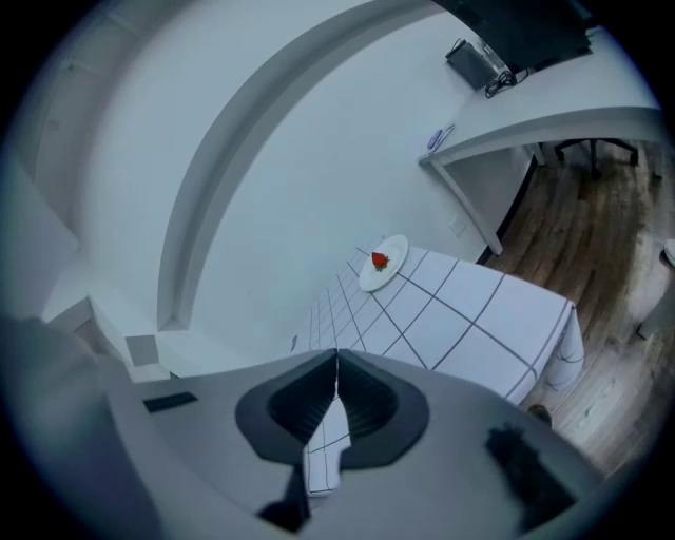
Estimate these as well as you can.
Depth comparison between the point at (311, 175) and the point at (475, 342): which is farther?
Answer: point at (311, 175)
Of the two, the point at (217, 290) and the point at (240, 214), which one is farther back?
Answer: point at (217, 290)
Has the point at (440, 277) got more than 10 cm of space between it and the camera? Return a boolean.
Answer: true
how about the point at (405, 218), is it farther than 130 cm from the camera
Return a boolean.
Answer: false
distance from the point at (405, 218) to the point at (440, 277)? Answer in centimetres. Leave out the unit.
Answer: 52.4
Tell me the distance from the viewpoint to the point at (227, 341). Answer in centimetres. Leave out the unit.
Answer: 80.9
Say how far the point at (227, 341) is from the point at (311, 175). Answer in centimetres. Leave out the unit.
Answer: 102.2
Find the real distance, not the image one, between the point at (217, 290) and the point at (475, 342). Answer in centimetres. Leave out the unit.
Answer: 94.9
